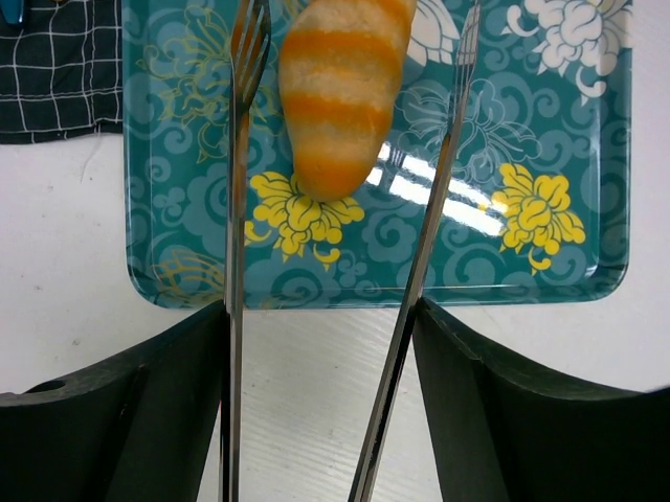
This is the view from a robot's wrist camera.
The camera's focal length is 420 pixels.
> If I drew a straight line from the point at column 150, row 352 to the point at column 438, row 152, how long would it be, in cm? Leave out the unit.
18.0
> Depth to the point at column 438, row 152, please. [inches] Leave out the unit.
8.8
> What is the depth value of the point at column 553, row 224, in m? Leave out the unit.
0.231
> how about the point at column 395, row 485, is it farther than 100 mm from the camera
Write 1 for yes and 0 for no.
1
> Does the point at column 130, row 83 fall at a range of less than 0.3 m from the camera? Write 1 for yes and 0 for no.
1
